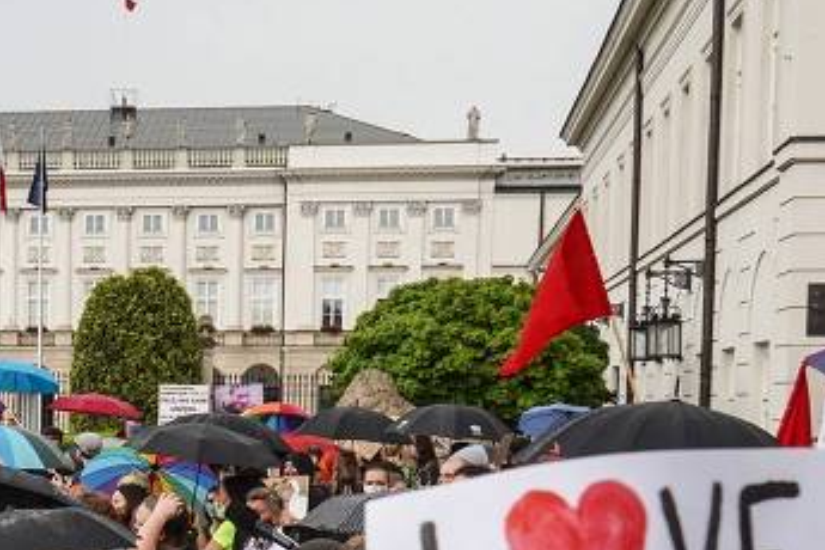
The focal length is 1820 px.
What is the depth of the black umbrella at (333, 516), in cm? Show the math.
Endpoints: (294, 525), (364, 524)
Actual size ≈ 34.9 cm
Size in pixels = √((364 − 294)² + (525 − 524)²) = 70 px
Depth = focal length × actual size ÷ size in pixels = 1820 × 34.9 ÷ 70 = 907.4 cm
